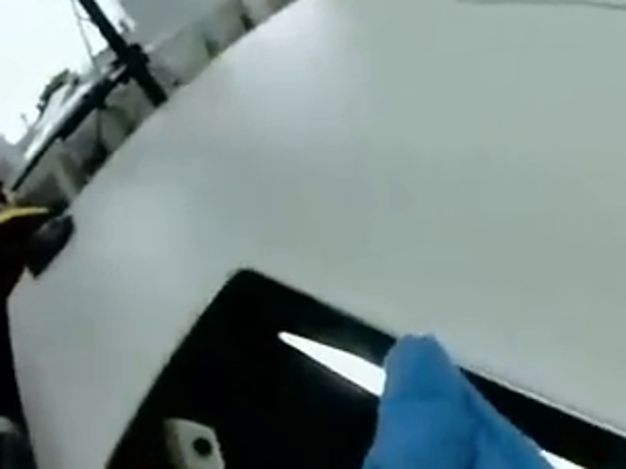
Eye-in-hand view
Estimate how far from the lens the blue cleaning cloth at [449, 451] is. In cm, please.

The estimated depth of the blue cleaning cloth at [449, 451] from the camera is 9.7 centimetres.

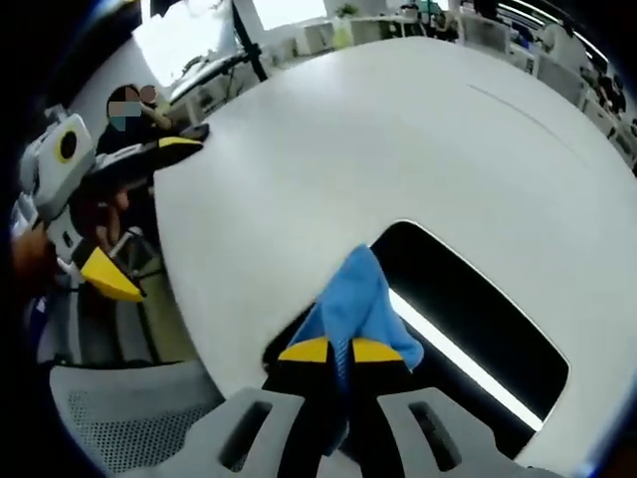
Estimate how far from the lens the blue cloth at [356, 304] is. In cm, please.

The estimated depth of the blue cloth at [356, 304] from the camera is 11.2 centimetres.

